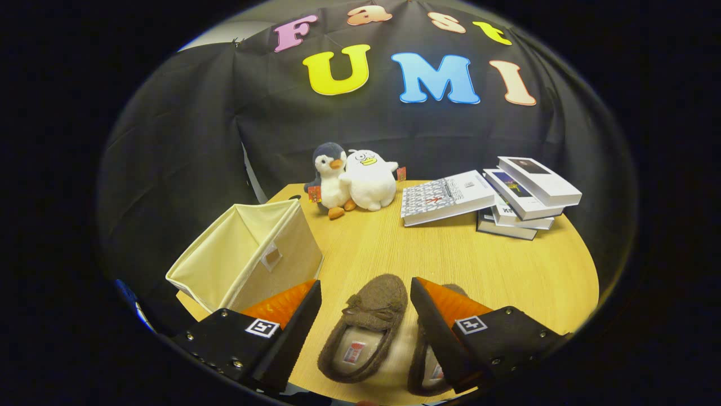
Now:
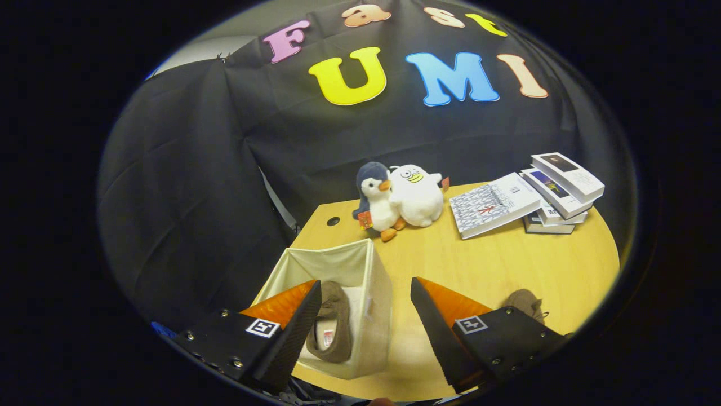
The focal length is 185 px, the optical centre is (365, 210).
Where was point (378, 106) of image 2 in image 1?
[357, 98]
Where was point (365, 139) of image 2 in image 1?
[339, 127]
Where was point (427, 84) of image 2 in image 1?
[407, 82]
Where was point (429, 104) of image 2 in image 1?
[405, 100]
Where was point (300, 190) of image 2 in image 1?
[274, 168]
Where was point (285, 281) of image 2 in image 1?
[225, 235]
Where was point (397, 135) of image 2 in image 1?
[370, 126]
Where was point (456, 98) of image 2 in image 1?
[433, 97]
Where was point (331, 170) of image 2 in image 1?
[304, 153]
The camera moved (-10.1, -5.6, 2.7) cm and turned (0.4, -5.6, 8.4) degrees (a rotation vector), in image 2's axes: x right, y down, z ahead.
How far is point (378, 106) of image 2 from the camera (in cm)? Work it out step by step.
In image 1: (357, 98)
Lens distortion: too large to triangulate
Depth by eye: about 63.1 cm
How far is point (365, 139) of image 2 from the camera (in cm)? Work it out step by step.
In image 1: (339, 127)
Lens distortion: too large to triangulate
Depth by eye: about 72.6 cm
